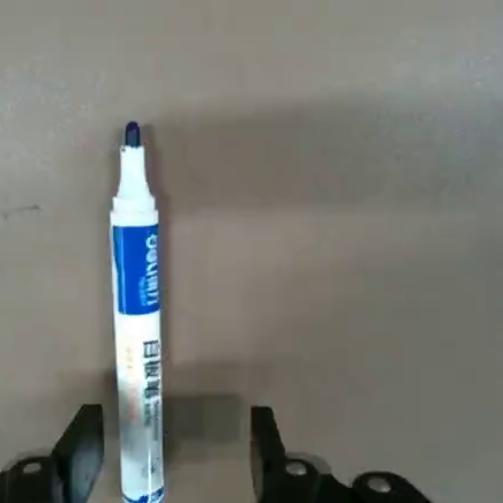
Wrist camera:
### Q: fingertip offset to the marker located at (136, 332) in gripper frame?
1.2 cm left, 3.6 cm up and 1.1 cm back, gripper frame.

